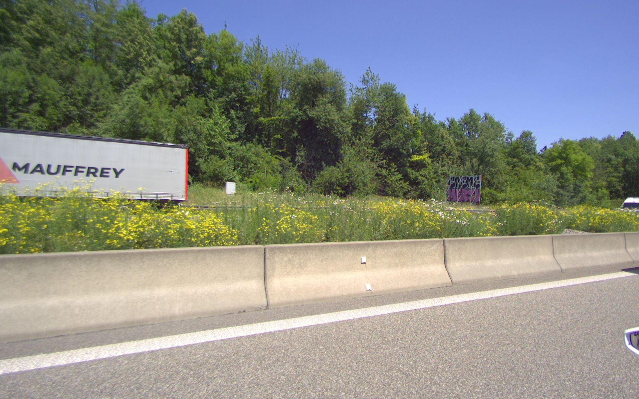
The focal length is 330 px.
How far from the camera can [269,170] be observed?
1345 inches

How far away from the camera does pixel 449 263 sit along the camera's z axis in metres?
6.25

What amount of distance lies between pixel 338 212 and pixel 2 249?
4705 mm

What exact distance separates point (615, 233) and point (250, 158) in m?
29.7

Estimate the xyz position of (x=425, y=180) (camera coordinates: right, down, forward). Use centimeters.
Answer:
(1485, -304, 4719)

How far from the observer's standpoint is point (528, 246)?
745cm

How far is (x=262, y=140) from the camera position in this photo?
38821mm

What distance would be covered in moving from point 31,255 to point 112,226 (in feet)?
2.91

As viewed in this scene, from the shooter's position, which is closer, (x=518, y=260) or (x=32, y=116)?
(x=518, y=260)

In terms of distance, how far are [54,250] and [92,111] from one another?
30.0 metres

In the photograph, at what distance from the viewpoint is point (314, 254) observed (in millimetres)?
4991

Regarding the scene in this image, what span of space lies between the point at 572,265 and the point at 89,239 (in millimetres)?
9783

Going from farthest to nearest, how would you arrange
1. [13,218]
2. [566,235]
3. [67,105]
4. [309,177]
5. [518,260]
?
[309,177]
[67,105]
[566,235]
[518,260]
[13,218]

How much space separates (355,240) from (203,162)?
15169 millimetres

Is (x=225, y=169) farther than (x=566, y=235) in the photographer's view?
Yes

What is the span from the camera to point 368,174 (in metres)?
37.3

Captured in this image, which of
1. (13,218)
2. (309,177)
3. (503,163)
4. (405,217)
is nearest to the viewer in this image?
(13,218)

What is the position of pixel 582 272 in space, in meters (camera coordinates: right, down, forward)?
(5.94, 1.53, 7.46)

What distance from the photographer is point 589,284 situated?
249 inches

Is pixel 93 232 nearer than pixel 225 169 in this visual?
Yes

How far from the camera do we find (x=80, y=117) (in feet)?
97.5

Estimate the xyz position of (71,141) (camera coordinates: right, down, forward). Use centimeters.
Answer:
(-1209, -279, 1584)

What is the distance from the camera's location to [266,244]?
4.77m
